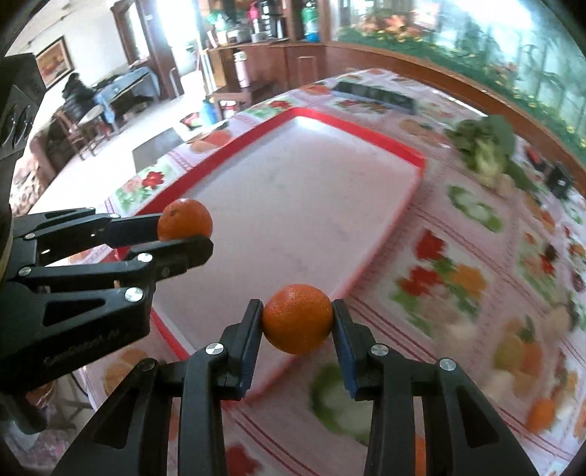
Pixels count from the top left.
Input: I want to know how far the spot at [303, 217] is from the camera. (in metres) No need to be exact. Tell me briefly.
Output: Relative to the camera, the spot at [303, 217] sits at a depth of 0.22 m.
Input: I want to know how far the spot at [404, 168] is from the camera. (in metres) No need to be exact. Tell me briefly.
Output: Relative to the camera, the spot at [404, 168] sits at a depth of 0.24 m.
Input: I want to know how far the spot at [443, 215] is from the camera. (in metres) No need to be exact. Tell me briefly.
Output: Relative to the camera, the spot at [443, 215] sits at a depth of 0.21 m.
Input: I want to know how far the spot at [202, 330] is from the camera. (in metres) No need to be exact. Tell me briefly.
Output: Relative to the camera, the spot at [202, 330] sits at a depth of 0.16 m.
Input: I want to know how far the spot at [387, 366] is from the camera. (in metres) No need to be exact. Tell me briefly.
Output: Relative to the camera, the spot at [387, 366] sits at a depth of 0.06 m.
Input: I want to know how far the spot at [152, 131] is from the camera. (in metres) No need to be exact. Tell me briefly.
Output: Relative to the camera, the spot at [152, 131] sits at a depth of 2.11 m.
